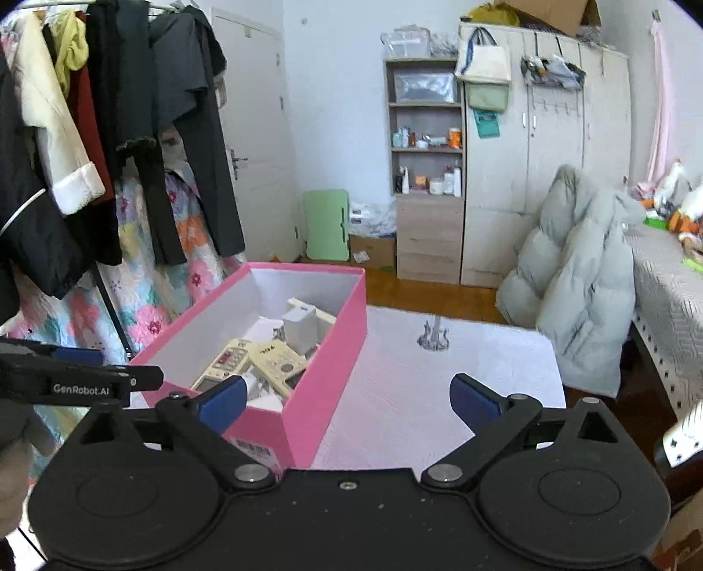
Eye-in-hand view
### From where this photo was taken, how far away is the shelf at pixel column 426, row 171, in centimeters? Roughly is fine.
Depth: 205 cm.

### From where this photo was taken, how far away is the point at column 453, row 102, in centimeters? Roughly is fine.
Depth: 162 cm.

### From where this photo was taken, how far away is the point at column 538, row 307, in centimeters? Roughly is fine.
Depth: 94 cm.

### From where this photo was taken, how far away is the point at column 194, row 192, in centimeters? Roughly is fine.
Depth: 108 cm.

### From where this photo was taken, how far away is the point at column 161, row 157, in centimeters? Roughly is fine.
Depth: 96 cm.

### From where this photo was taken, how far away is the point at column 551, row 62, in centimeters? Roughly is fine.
Depth: 115 cm.

